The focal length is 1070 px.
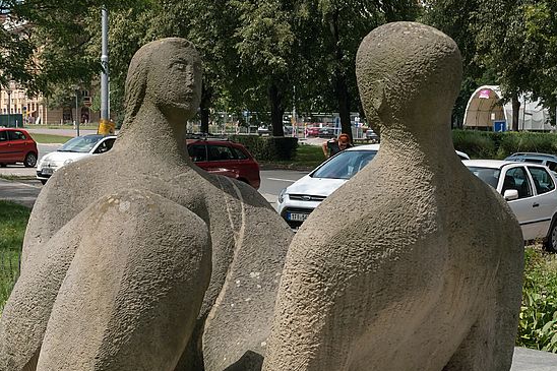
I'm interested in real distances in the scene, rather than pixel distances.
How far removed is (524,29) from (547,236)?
15.7 m

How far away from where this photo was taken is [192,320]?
4183 mm

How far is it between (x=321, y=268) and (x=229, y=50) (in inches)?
1348

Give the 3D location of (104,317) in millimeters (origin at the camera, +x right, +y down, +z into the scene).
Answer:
(-652, 494, 3971)

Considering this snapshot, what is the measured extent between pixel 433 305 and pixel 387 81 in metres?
0.92

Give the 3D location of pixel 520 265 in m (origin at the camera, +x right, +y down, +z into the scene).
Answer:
(1.08, 0.36, 4.72)

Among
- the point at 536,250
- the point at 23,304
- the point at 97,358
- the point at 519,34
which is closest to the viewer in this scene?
the point at 97,358

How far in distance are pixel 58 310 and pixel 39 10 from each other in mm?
16049

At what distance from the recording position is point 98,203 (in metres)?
4.30

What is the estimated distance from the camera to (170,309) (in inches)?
159

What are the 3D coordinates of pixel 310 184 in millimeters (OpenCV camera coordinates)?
(496, -15, 16526)

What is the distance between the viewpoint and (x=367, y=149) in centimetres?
1737

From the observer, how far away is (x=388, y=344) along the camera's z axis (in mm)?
4328

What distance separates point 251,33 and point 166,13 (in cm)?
402

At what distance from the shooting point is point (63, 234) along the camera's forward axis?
468 cm

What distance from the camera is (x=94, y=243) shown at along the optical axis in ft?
13.5

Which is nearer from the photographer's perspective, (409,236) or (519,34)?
(409,236)

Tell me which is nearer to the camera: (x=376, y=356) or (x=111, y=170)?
(x=376, y=356)

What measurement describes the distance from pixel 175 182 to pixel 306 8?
3075cm

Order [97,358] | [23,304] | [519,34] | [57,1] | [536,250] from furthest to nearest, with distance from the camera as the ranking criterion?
[519,34], [57,1], [536,250], [23,304], [97,358]

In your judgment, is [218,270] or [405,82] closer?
[405,82]

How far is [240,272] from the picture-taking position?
527 centimetres

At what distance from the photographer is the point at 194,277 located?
4116 millimetres
